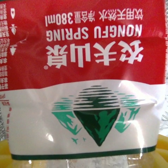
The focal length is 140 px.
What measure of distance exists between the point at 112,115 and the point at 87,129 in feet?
0.040

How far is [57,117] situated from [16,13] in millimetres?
47

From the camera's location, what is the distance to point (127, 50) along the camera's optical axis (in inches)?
2.20

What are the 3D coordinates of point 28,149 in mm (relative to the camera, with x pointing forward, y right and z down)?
(57, -23, 28)

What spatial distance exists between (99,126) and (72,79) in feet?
0.075

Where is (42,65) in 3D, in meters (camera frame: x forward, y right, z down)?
(0.057, -0.017, -0.008)

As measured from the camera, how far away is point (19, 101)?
5.7 cm

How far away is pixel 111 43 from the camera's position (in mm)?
56

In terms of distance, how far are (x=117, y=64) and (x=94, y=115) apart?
23mm

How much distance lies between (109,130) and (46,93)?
0.031 metres

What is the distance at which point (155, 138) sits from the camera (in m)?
0.061

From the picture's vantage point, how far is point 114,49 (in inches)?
2.20

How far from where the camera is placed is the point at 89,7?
5.5 cm

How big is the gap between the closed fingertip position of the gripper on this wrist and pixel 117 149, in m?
0.038

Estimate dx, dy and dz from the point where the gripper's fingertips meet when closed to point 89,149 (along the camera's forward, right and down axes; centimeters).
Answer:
(-3.6, 0.1, -0.7)

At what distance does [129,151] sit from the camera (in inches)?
2.28

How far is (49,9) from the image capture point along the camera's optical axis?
0.056m

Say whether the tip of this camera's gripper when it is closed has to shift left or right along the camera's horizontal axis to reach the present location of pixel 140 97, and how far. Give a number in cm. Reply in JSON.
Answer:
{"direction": "right", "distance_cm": 2.3}

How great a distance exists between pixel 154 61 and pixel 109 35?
0.071ft

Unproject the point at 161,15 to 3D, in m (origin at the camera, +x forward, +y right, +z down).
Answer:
(0.056, 0.032, -0.028)

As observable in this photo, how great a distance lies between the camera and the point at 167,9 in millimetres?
159
